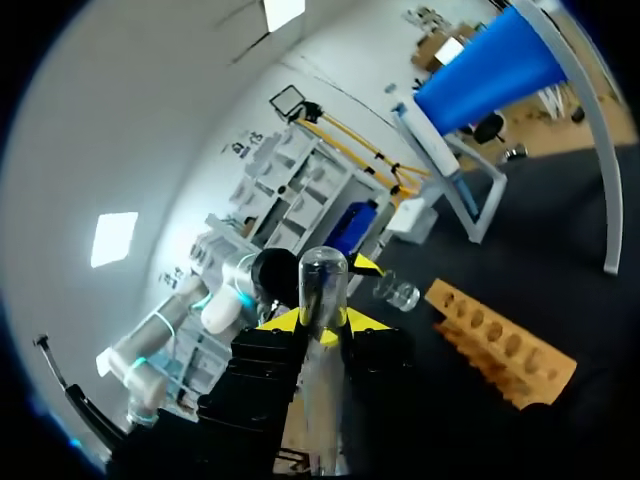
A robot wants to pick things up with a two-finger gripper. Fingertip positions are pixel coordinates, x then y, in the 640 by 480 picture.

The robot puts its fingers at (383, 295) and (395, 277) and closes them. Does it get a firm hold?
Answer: No

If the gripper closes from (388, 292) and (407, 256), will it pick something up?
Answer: No

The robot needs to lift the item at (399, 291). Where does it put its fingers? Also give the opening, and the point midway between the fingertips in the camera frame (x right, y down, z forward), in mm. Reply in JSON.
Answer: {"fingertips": [[383, 306], [404, 273]], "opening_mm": 82, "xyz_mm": [147, 119, 415]}

